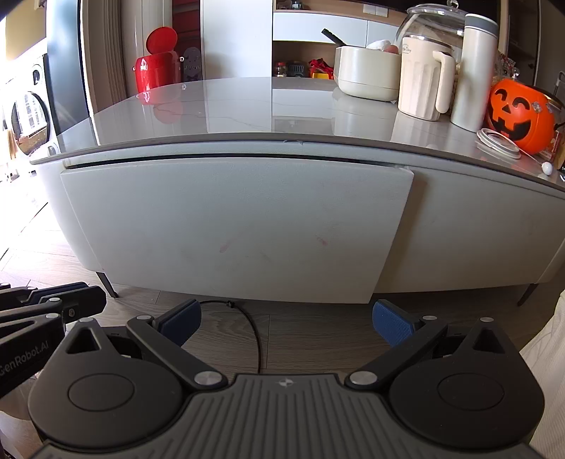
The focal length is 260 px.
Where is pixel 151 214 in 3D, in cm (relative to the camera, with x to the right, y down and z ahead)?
(-15.9, -3.0, 27.9)

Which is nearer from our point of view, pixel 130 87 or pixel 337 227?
pixel 337 227

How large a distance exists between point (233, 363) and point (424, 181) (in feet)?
1.379

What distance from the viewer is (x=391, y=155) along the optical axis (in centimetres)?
23.8

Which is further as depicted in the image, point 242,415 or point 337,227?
point 337,227

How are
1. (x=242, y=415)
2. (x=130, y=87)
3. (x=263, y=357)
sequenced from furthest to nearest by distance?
1. (x=130, y=87)
2. (x=263, y=357)
3. (x=242, y=415)

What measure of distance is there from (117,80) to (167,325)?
5.498ft

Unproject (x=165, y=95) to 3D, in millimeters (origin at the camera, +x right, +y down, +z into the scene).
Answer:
(-266, -317, 470)

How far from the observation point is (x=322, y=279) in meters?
0.340

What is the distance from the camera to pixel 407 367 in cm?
6.1

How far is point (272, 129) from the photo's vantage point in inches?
9.51

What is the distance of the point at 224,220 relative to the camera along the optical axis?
0.281 meters

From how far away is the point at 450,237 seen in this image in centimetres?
30.6

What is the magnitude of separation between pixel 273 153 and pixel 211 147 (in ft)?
0.203

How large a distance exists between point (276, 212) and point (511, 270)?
1.440 ft

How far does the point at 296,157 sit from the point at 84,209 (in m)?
0.287

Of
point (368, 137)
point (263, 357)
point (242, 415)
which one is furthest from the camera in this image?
point (263, 357)

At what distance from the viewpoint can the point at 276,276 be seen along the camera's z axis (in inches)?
13.35

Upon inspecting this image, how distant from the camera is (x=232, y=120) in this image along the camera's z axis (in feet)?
0.889

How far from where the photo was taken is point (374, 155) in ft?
0.784

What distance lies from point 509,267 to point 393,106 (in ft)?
1.160

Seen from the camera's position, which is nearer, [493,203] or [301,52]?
[493,203]

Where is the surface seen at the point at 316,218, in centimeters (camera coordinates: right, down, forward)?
(3.1, -2.3, 27.6)
